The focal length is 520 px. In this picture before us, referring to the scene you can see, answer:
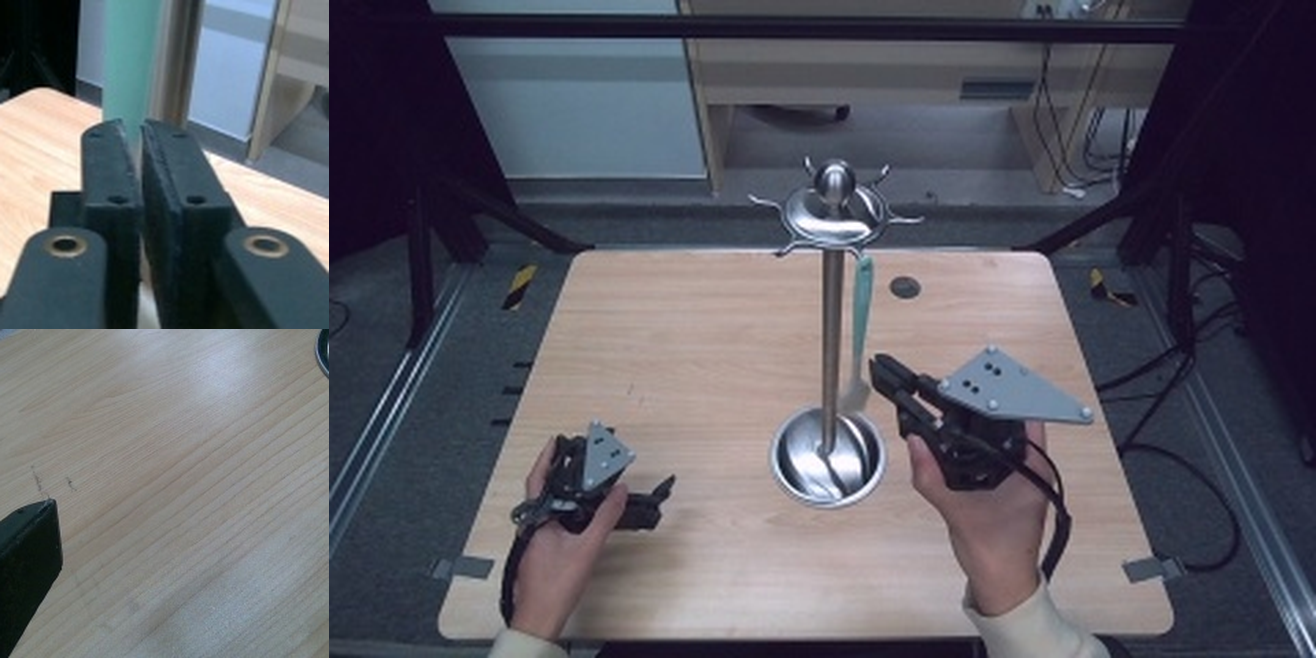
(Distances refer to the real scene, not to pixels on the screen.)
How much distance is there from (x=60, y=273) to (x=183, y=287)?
0.023 m

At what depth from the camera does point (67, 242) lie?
71mm

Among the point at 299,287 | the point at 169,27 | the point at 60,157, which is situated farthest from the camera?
the point at 60,157

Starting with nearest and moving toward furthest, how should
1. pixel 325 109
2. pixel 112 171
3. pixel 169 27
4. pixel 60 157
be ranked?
pixel 112 171 < pixel 169 27 < pixel 60 157 < pixel 325 109

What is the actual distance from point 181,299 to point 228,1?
1.544 m

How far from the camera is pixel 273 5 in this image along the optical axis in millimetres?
1478

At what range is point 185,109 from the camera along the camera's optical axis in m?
0.184

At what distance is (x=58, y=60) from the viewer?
5.621 ft

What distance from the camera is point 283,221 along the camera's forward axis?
565 mm

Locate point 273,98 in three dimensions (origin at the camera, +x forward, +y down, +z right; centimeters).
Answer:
(169.6, -21.4, 33.9)

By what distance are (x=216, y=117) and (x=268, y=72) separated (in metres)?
0.244

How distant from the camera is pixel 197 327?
0.274ft

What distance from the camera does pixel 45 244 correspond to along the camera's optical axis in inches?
2.71

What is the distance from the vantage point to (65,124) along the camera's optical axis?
683mm

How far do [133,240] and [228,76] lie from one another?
1609mm

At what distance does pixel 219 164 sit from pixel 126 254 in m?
0.570

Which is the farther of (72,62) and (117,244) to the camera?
(72,62)

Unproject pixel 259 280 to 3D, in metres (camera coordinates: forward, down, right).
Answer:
(0.066, 0.014, 0.011)

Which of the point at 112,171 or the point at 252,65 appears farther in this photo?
the point at 252,65

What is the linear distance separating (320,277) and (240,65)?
159.3 cm

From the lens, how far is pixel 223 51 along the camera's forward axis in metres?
1.615

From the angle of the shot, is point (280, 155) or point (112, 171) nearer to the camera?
point (112, 171)

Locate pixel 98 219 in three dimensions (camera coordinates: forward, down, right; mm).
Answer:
(77, 8, -10)
